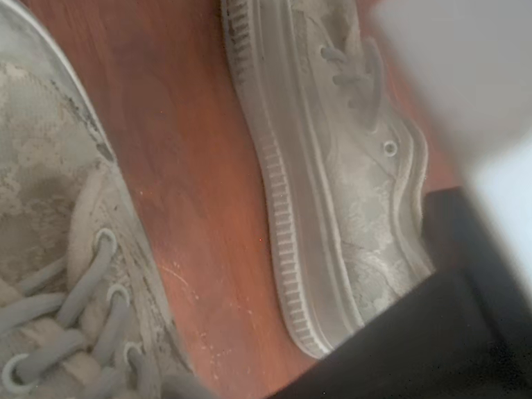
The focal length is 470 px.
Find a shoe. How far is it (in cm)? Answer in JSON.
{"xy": [344, 155], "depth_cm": 24.1}
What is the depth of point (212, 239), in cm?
23.5
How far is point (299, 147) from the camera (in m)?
0.242
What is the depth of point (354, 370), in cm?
10.4
